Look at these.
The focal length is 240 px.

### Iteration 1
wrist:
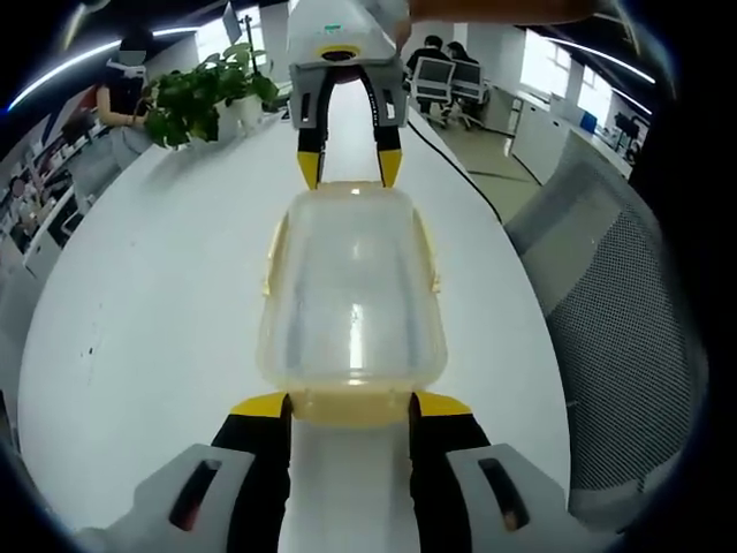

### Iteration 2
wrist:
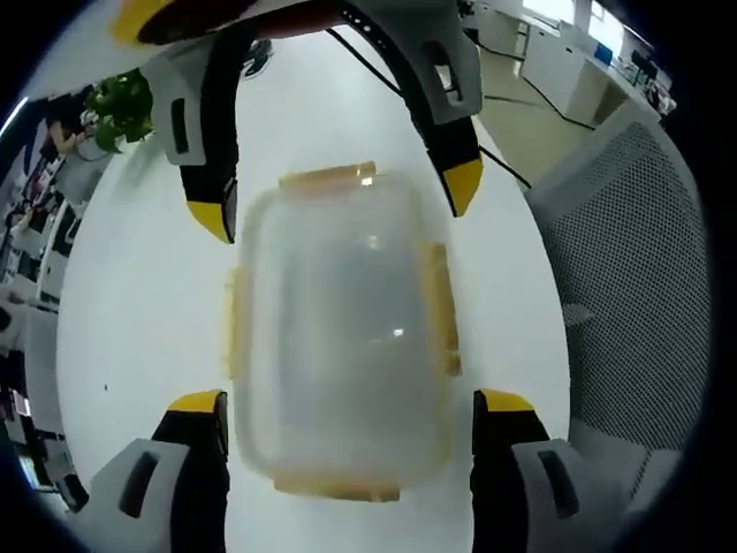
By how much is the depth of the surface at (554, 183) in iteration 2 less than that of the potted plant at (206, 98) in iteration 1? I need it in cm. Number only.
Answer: 17.9
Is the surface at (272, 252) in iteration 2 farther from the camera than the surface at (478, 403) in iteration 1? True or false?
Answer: true
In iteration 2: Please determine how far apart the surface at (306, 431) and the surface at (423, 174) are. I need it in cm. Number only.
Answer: 24.9
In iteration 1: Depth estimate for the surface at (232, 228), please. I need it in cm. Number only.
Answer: 29.3
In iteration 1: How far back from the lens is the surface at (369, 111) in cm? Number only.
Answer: 59.6
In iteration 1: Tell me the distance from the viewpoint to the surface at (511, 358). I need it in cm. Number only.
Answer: 18.9
